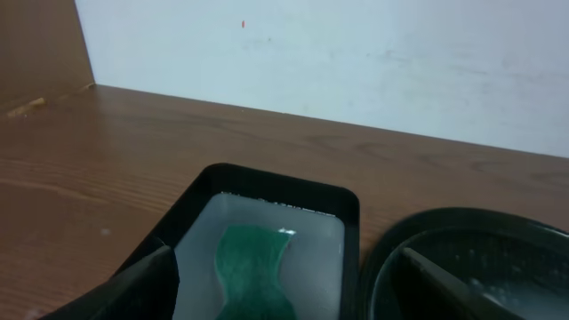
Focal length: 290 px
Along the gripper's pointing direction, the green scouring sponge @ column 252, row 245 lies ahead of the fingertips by 13.8 centimetres.
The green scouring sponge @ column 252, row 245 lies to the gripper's left.
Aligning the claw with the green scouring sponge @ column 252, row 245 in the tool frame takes 3.1 centimetres left and 12.0 centimetres down.
